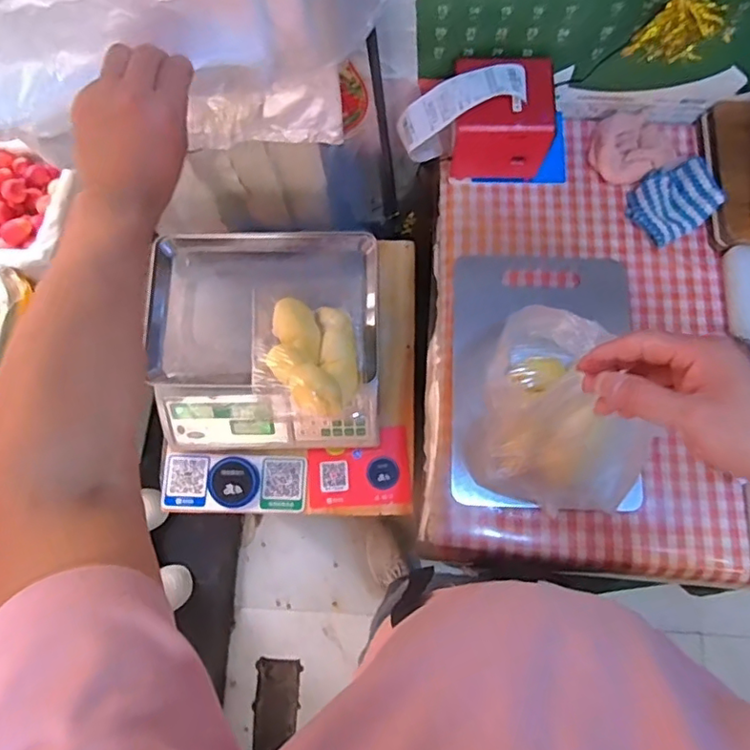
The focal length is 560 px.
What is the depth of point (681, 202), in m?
0.76
